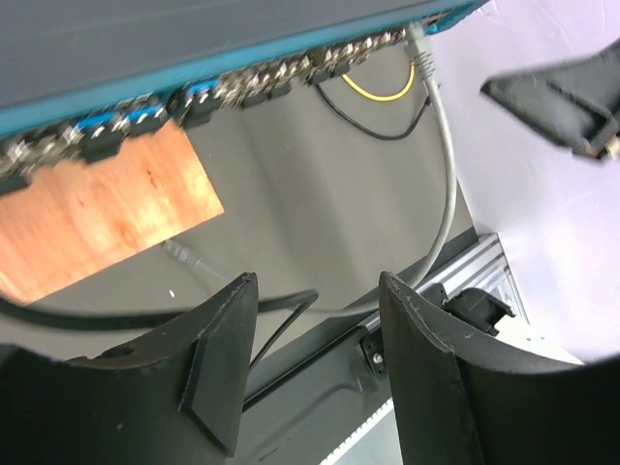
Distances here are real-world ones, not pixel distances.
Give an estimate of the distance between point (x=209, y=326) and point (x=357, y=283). 48.0 cm
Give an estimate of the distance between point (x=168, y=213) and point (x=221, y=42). 31.0 cm
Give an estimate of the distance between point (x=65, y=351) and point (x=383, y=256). 42.6 cm
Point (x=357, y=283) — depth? 56.0 cm
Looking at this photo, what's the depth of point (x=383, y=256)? 59.5 cm
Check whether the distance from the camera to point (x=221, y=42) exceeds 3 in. Yes
